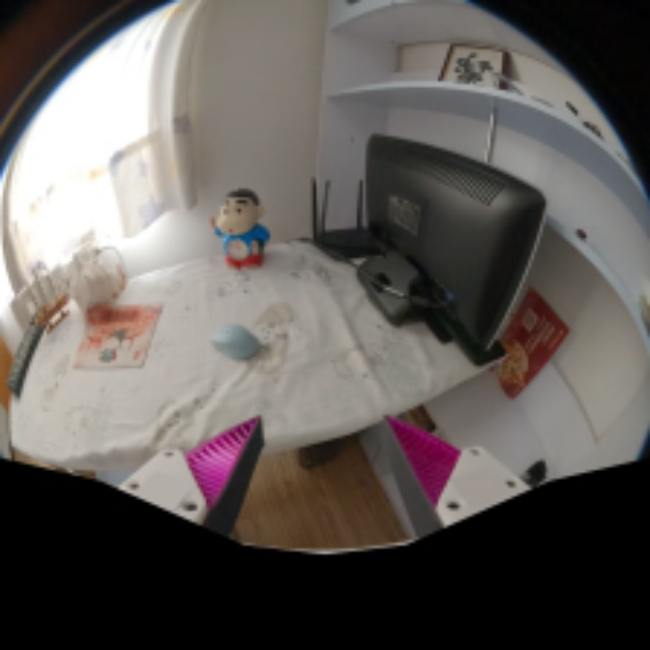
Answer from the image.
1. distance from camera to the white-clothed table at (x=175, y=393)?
Somewhere near 389 mm.
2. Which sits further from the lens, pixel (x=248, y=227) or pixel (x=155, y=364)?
Pixel (x=248, y=227), by depth.
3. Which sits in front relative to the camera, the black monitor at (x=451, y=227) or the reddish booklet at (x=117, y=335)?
The closer one is the black monitor.
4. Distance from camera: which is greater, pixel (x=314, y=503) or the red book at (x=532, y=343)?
The farther one is pixel (x=314, y=503).
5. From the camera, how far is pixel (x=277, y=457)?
I'd estimate 1164 mm.
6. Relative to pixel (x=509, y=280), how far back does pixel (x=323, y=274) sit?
Estimated 363 mm.
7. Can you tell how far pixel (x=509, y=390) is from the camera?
It's 612 mm away.
